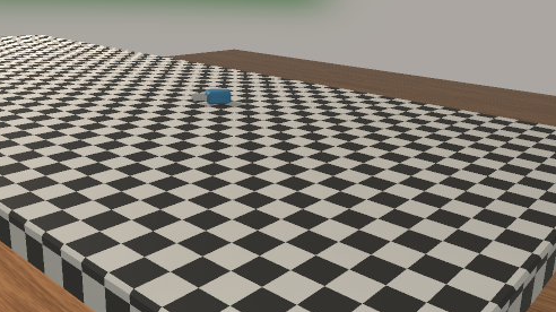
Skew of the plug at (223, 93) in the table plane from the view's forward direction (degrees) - 72 degrees
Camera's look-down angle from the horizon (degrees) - 18 degrees
